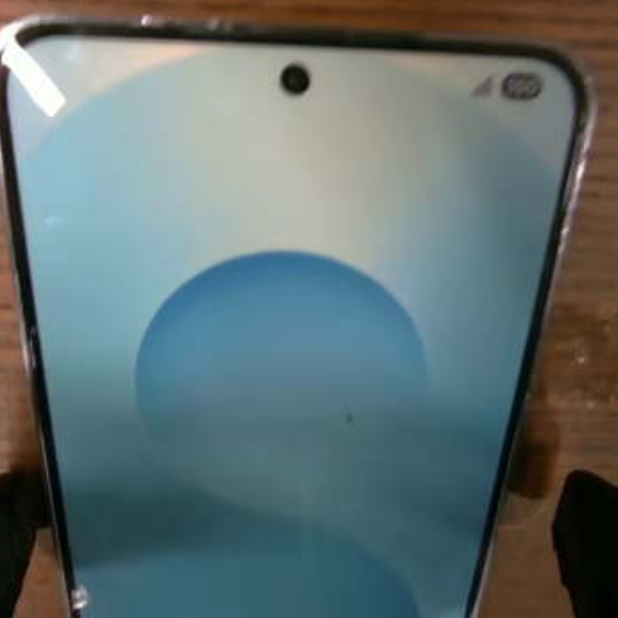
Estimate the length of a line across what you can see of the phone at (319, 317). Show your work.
Actual size ~ 7.6 cm
Endpoints: (22, 317), (543, 317)
Size in the image = 543 - 22 = 521 px
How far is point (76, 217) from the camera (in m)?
0.07
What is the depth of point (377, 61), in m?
0.07
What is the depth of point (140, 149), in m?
0.07
